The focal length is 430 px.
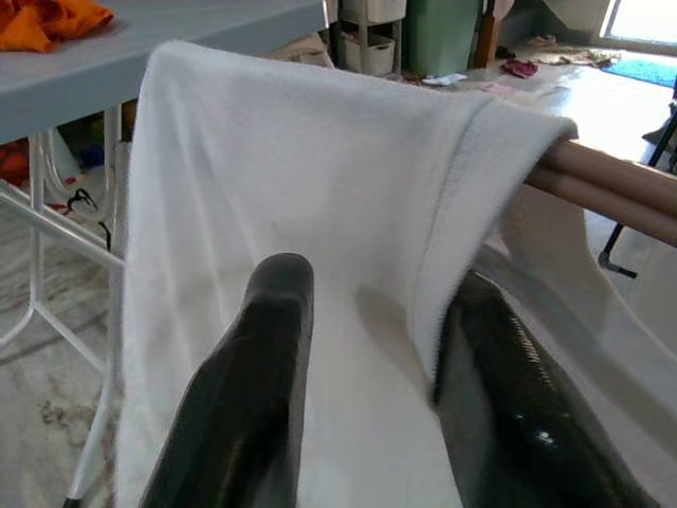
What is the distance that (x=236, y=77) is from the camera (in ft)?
0.40

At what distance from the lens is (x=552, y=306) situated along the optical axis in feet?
0.33

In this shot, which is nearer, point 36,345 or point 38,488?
point 38,488

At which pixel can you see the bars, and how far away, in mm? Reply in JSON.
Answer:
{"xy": [614, 185], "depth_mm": 72}

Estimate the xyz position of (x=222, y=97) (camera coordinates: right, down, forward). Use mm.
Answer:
(-35, -44, 123)

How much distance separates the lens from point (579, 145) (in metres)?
0.07

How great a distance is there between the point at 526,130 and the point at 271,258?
2.08 inches

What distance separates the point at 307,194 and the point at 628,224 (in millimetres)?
76

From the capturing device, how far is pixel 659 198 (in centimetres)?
7.0

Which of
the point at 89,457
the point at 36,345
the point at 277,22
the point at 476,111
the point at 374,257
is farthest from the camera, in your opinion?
the point at 36,345

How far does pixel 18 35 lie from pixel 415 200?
0.57m

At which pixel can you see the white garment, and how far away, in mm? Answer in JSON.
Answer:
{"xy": [308, 191], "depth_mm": 120}

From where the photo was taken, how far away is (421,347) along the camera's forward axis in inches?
3.18

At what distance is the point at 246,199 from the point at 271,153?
0.02m

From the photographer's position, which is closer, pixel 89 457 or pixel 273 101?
pixel 273 101

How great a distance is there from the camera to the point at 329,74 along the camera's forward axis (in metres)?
0.10

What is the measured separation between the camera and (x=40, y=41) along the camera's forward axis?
466 mm

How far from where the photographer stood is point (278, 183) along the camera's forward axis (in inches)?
5.00

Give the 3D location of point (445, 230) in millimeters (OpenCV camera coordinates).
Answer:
(19, -4, 79)
